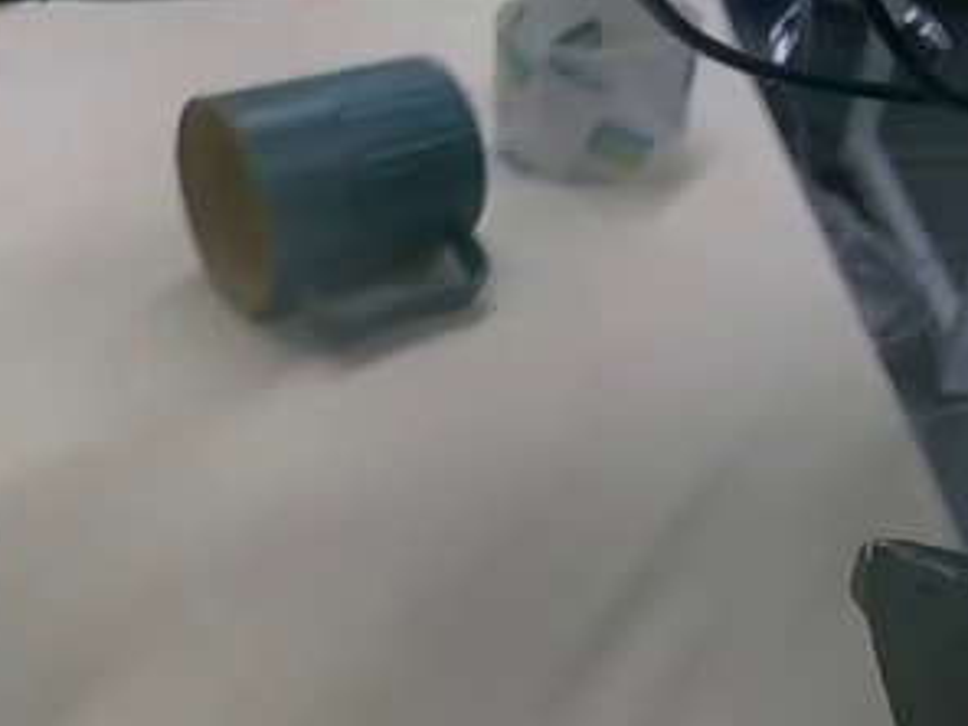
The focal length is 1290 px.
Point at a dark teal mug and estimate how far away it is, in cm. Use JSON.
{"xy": [328, 184], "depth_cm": 44.9}
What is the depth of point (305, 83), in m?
0.460
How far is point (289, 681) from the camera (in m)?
0.349
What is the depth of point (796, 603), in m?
0.364
